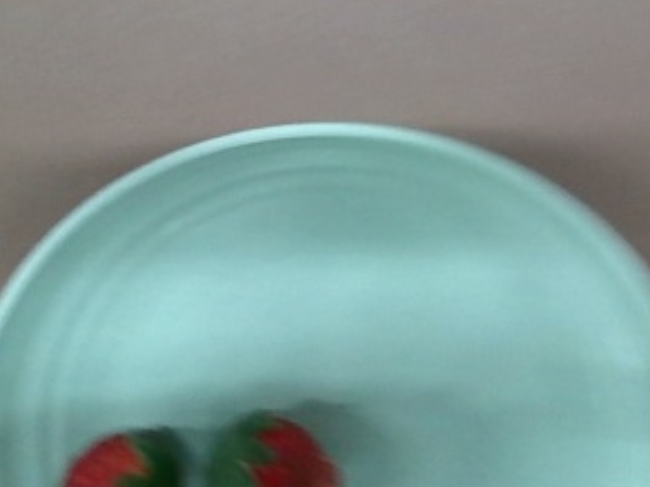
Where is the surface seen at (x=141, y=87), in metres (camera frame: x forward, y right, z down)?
(0.238, -0.050, -0.043)

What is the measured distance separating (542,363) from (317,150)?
3.47 inches

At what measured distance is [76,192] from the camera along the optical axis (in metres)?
0.246

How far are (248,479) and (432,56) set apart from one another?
0.404 feet

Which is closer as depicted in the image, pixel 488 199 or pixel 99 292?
pixel 488 199

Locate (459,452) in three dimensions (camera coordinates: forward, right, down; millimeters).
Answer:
(251, 39, 60)

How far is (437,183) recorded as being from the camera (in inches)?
8.81

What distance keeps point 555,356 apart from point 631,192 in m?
0.051

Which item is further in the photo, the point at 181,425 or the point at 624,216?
the point at 181,425

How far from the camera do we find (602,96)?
22.7 centimetres

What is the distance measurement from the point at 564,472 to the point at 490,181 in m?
0.093

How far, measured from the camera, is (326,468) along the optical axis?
0.250 metres

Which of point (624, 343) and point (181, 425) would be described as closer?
point (624, 343)

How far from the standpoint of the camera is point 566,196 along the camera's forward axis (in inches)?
9.23

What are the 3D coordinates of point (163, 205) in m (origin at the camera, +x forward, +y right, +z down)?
(0.230, -0.042, -0.010)

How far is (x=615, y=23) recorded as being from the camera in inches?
8.75

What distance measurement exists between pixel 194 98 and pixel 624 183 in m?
0.120

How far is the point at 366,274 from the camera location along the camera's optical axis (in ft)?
0.788

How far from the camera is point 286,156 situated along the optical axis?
0.222 metres

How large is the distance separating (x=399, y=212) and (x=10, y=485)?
13.1 cm

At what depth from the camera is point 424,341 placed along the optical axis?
0.799 feet
